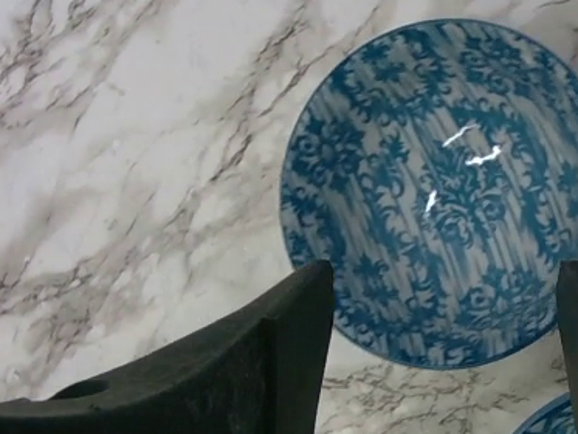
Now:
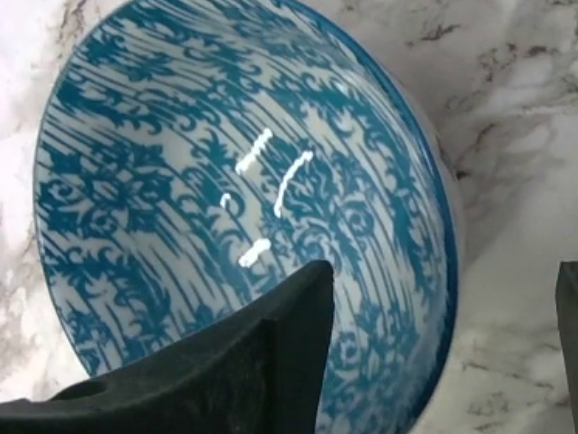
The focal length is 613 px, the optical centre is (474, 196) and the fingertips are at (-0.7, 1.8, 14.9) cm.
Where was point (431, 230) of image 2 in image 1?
[557, 212]
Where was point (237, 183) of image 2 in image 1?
[403, 172]
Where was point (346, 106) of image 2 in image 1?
[504, 124]
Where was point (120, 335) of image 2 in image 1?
[318, 257]
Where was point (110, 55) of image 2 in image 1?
[375, 57]
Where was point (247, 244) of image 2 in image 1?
[400, 218]
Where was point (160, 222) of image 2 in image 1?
[347, 188]
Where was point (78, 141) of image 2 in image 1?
[327, 113]
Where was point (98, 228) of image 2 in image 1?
[316, 178]
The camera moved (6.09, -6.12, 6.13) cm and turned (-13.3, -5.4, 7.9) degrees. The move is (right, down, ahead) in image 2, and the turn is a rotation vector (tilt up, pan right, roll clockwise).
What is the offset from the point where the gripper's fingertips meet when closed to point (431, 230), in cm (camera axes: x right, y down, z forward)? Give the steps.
Same point in image 1: (557, 212)
Lens distortion: small
Corrected for the turn = (557, 212) rotated by (13.3, 5.4, -7.9) degrees = (611, 51)
Disparity in x = 611 - 431 = 180 px
Pixels from centre = 611 - 474 = 137 px
Depth = (focal length × move right - pixels from centre × move ahead) / disparity = (613 × 6.09 - 137 × 6.13) / 180 = (3733.17 - 839.81) / 180 = 2893.36 / 180 = 16.1 cm
Right of the camera = (x - centre x) × depth / focal length = (431 - 474) × 16.1 / 613 = -1.1 cm
Down from the camera = (y - centre y) × depth / focal length = (230 - 196) × 16.1 / 613 = 0.9 cm
From the fingertips = (right, down, depth) - fingertips = (-1.1, 0.9, 16.1) - (-0.7, 1.8, 14.9) = (-0.4, -0.9, 1.2) cm
Would closing now pinch that exact spot? maybe
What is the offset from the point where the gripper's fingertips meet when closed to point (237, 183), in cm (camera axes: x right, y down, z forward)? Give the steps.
Same point in image 1: (403, 172)
Lens distortion: small
Corrected for the turn = (403, 172) rotated by (13.3, 5.4, -7.9) degrees = (447, 33)
Disparity in x = 447 - 237 = 210 px
Pixels from centre = 447 - 474 = -27 px
Depth = (focal length × move right - pixels from centre × move ahead) / disparity = (613 × 6.09 - (-27) × 6.13) / 210 = (3733.17 - (-165.51)) / 210 = 3898.68 / 210 = 18.6 cm
Right of the camera = (x - centre x) × depth / focal length = (237 - 474) × 18.6 / 613 = -7.2 cm
Down from the camera = (y - centre y) × depth / focal length = (183 - 196) × 18.6 / 613 = -0.4 cm
From the fingertips = (right, down, depth) - fingertips = (-7.2, -0.4, 18.6) - (-0.7, 1.8, 14.9) = (-6.5, -2.2, 3.7) cm
Would closing now pinch that exact spot? no
